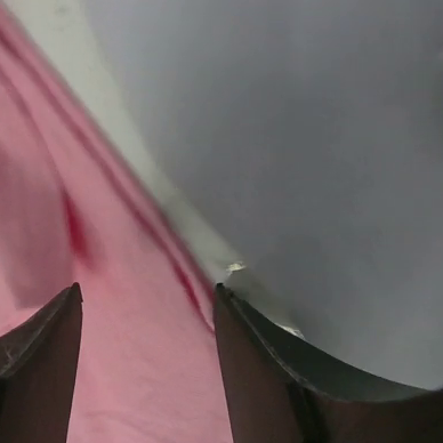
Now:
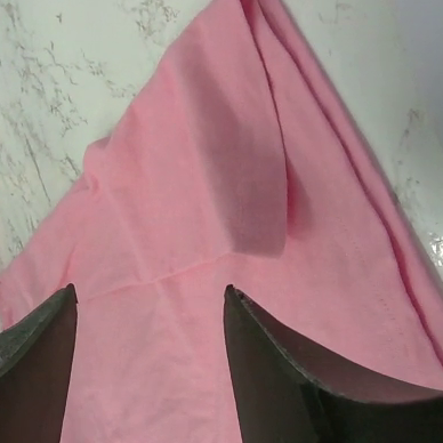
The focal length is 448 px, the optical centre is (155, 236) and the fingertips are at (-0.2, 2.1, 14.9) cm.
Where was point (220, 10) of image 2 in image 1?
out of view
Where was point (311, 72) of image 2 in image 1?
[54, 87]
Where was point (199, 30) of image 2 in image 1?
out of view
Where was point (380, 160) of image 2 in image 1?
[141, 177]
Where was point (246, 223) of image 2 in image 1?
[26, 273]
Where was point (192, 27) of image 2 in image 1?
out of view
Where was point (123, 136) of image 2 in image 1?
out of view
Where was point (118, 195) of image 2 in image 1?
out of view
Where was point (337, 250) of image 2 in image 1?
[134, 279]
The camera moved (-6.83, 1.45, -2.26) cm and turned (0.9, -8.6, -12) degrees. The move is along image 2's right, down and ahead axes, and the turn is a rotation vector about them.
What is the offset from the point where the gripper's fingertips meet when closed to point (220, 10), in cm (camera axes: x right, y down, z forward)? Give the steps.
Same point in image 1: out of view, so can't triangulate
Depth by eye: about 21.4 cm
Right of the camera = (x - centre x) * depth / focal length = (220 - 155) * 21.4 / 448 = 3.1 cm
Down from the camera = (y - centre y) * depth / focal length = (10 - 236) * 21.4 / 448 = -10.8 cm
From the fingertips = (right, down, depth) - fingertips = (3.1, -10.8, 21.4) - (-0.2, 2.1, 14.9) = (3.3, -12.9, 6.5) cm
Between the fingers? no
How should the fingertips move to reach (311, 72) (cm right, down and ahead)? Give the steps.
Same point in image 1: (54, 87)
Lens distortion: small
Corrected for the turn = (54, 87) rotated by (-0.9, 8.6, 12) degrees = (154, 87)
Shift in x = 154 - 311 = -157 px
Pixels from centre = 154 - 155 = -1 px
Depth = (focal length * move right - pixels from centre * move ahead) / shift = (448 * (-6.83) - (-1) * (-2.26)) / (-157) = (-3059.84 - 2.26) / (-157) = -3062.1 / (-157) = 19.5 cm
Right of the camera = (x - centre x) * depth / focal length = (311 - 155) * 19.5 / 448 = 6.8 cm
Down from the camera = (y - centre y) * depth / focal length = (72 - 236) * 19.5 / 448 = -7.1 cm
From the fingertips = (right, down, depth) - fingertips = (6.8, -7.1, 19.5) - (-0.2, 2.1, 14.9) = (7.0, -9.2, 4.6) cm
Between the fingers? no
